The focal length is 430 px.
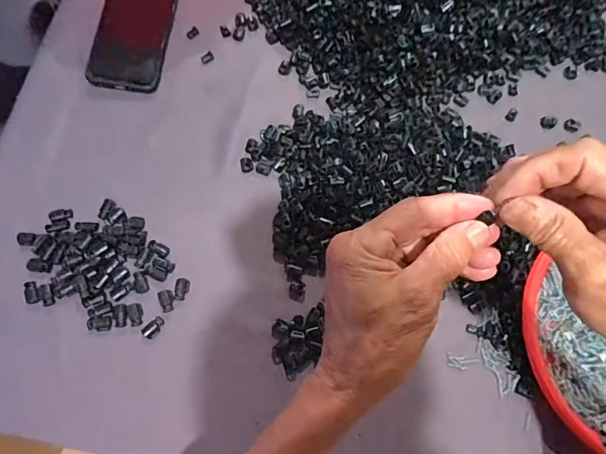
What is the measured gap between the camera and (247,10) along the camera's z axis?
514 millimetres

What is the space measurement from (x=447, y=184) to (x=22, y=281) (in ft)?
1.37

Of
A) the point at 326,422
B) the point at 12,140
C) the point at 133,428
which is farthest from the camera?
the point at 12,140

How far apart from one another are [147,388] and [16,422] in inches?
4.44

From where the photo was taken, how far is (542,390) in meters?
0.38

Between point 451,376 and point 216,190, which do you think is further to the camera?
point 216,190

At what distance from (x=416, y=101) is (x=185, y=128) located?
0.826ft

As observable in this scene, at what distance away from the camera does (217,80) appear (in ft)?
1.59

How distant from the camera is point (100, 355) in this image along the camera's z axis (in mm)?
388

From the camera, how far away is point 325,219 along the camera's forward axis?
42.1 centimetres

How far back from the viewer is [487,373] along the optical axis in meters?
0.40

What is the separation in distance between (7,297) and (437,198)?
1.280ft

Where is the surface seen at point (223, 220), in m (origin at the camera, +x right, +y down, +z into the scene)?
(-0.080, -0.007, 0.437)

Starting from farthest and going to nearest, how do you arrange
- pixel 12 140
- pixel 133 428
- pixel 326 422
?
pixel 12 140, pixel 133 428, pixel 326 422

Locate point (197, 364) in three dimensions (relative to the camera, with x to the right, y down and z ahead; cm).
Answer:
(-9.7, 12.7, 39.4)

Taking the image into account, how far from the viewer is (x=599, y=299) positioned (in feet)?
0.64

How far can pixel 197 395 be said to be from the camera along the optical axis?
38.7cm

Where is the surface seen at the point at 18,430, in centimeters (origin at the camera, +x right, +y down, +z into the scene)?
(-24.8, 17.7, 36.5)

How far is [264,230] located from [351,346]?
0.24 meters

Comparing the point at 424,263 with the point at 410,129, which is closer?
the point at 424,263

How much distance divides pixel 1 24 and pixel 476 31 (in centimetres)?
58.1

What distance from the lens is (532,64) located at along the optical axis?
50.9 centimetres

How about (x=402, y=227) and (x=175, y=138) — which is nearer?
(x=402, y=227)
